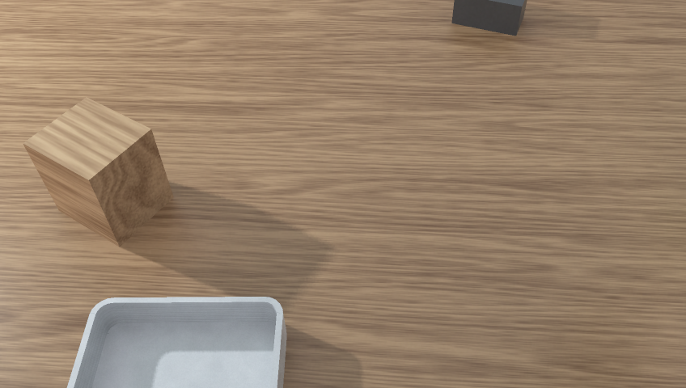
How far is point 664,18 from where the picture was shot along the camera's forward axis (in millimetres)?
692

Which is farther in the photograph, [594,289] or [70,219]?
[70,219]

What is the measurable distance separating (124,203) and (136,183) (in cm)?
1.7

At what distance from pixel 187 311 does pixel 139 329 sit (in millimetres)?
38

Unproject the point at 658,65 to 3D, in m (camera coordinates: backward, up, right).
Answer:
(-0.640, 0.125, 0.305)

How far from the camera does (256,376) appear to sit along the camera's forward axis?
43.1cm

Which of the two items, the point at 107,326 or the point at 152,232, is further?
the point at 152,232

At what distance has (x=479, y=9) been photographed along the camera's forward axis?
672 millimetres

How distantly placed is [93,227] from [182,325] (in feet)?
0.391

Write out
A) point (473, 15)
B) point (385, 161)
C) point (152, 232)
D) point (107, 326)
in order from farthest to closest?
point (473, 15) > point (385, 161) > point (152, 232) > point (107, 326)

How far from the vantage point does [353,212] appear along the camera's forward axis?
526 millimetres

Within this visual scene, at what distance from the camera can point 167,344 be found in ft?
1.470

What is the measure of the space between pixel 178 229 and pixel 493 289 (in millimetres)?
245

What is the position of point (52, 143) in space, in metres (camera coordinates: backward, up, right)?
(-0.478, 0.037, -0.210)

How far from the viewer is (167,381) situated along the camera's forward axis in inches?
16.94

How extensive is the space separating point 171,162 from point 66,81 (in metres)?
0.168

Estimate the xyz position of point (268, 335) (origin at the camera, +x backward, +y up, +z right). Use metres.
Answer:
(-0.451, -0.096, -0.051)

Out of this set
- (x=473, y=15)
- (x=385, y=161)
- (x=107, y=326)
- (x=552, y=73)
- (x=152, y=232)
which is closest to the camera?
(x=107, y=326)

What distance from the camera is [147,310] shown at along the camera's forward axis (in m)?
0.449

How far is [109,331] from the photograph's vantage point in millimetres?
456

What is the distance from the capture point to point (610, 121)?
0.588m

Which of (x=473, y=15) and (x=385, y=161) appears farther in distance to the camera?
(x=473, y=15)

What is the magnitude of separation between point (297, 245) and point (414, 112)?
18.0cm
